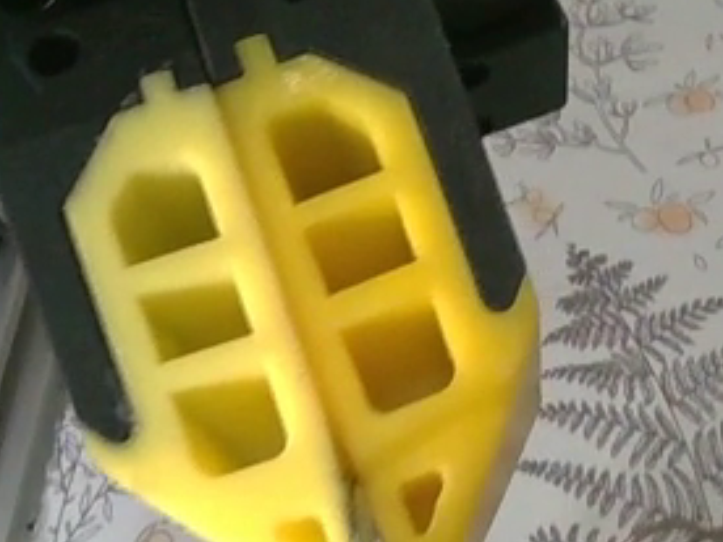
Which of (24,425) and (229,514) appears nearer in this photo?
(229,514)

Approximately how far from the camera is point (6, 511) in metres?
0.304

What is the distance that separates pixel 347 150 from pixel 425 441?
33 mm

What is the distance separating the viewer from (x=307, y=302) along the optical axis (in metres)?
0.109

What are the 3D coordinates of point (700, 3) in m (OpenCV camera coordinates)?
(0.136, -0.107, 0.402)

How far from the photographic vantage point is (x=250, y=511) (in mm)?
108

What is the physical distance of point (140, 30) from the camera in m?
0.118

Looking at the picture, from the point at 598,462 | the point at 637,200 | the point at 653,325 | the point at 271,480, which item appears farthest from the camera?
the point at 637,200

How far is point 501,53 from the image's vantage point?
0.155 metres

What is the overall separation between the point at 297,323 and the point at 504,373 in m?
0.022

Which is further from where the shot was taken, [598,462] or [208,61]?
[598,462]

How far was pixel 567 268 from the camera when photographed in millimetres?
330

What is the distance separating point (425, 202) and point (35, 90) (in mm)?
49

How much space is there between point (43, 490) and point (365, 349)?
0.719 feet

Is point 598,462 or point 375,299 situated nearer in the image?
point 375,299

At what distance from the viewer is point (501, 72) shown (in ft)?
0.519

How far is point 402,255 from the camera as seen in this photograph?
114 mm

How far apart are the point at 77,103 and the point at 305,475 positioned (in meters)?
0.050

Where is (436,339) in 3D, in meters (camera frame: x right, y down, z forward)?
(0.008, 0.007, 0.111)

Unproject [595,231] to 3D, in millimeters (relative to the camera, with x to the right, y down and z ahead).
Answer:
(78, -13, 338)

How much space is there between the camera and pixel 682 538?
0.893 feet

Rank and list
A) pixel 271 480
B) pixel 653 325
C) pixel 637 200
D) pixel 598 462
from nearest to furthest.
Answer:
1. pixel 271 480
2. pixel 598 462
3. pixel 653 325
4. pixel 637 200

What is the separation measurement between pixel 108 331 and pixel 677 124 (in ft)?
0.971
